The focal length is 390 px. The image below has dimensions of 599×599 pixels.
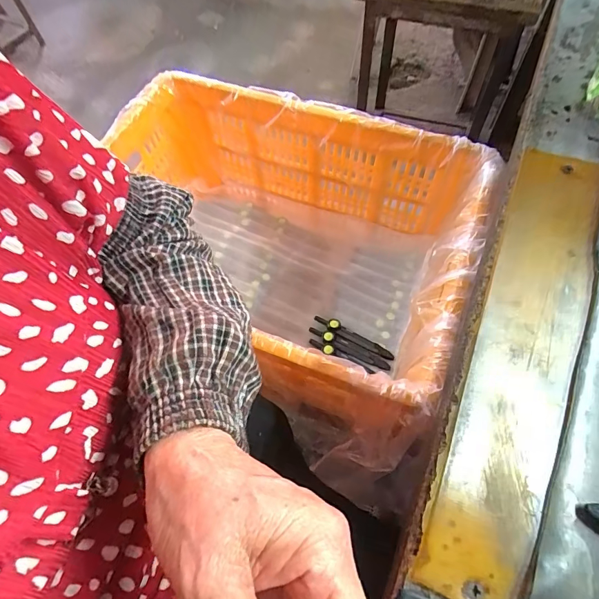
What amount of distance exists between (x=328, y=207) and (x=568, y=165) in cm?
43.9

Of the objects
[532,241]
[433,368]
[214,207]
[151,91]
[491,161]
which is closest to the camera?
[532,241]

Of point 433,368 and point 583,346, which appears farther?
point 433,368

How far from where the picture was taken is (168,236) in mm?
291

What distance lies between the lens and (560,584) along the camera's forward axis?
0.167 meters

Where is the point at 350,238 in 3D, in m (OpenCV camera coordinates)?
(0.090, -0.107, 0.690)

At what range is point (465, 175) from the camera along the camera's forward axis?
508mm

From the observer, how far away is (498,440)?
0.196 metres

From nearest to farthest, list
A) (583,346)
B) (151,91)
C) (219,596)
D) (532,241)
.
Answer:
(219,596), (583,346), (532,241), (151,91)

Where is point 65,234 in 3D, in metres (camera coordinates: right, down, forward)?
(-0.125, -0.034, 0.209)

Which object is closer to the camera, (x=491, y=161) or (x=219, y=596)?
(x=219, y=596)

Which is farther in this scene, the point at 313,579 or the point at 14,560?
the point at 14,560

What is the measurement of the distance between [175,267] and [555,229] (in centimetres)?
25.2

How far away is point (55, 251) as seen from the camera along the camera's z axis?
0.207 meters

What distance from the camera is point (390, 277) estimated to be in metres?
0.653

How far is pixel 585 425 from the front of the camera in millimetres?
198

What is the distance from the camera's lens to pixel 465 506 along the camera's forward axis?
7.22 inches

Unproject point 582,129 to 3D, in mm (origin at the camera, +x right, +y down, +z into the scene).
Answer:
(220, -132, 305)

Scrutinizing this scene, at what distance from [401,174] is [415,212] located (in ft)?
0.251

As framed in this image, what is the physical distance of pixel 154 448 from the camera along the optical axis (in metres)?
0.169

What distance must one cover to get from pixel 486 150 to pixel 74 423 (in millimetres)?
507

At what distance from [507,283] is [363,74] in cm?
129.3
